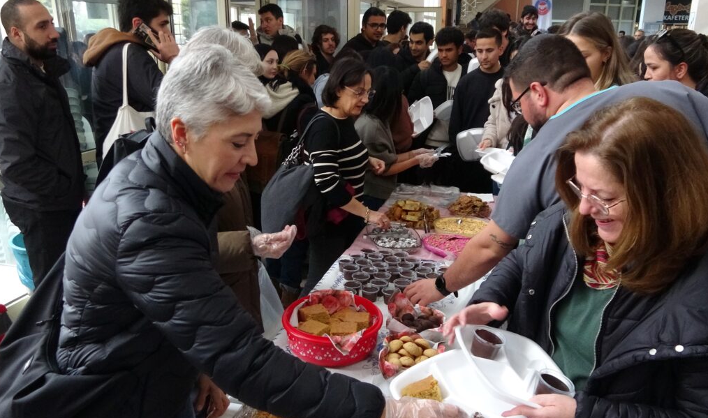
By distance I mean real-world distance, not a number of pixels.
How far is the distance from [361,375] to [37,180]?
1.87 m

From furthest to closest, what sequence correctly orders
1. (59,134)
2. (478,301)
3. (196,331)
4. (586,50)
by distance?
(59,134) > (586,50) > (478,301) > (196,331)

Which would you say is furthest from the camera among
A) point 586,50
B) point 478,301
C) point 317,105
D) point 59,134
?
point 317,105

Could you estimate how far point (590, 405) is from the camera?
1.00 meters

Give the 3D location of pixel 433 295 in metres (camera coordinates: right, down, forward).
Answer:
(0.27, 0.29, 1.69)

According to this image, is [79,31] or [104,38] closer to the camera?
[104,38]

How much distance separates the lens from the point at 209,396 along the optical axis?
142 cm

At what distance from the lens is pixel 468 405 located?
3.77 ft

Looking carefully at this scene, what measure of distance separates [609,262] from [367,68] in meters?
1.68

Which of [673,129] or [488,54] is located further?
[488,54]

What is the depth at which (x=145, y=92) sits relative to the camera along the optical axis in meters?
2.33

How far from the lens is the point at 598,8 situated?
19576 millimetres

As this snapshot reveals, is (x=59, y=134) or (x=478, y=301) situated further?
(x=59, y=134)

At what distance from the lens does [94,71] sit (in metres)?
2.45

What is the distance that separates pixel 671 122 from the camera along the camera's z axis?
3.07 feet

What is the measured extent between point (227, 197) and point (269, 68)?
1948mm

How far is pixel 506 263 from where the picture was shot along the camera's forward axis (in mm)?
1509

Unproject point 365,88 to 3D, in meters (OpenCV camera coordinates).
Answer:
(0.06, -0.58, 2.40)

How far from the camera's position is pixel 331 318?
1504 mm

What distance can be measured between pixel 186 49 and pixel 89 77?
2.91 meters

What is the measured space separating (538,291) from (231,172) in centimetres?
82

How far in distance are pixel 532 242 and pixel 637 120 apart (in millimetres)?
452

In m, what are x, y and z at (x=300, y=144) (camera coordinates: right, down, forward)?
(-0.25, -0.31, 2.40)
